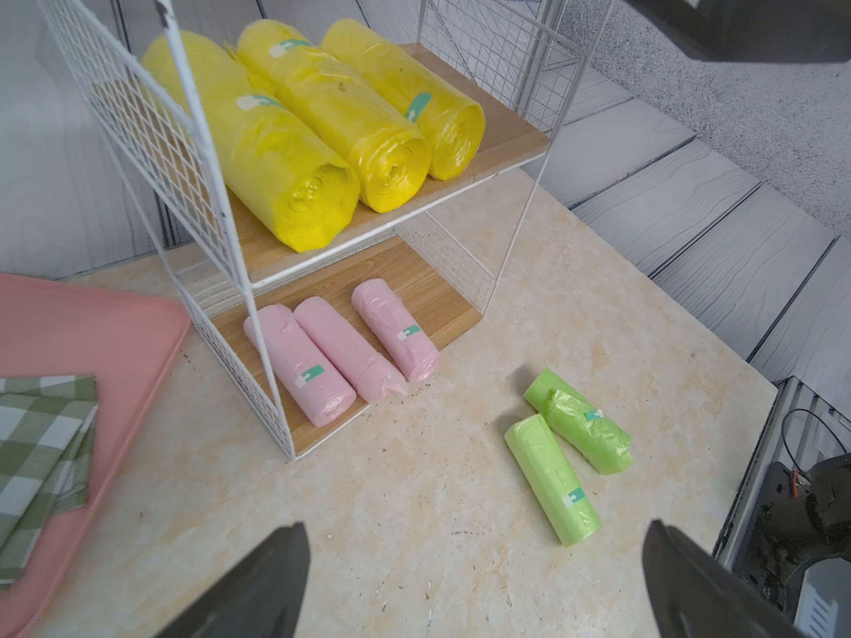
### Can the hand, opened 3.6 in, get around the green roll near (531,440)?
yes

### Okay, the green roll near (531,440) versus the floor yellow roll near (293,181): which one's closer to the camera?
the floor yellow roll

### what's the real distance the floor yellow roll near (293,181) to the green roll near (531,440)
13.2 in

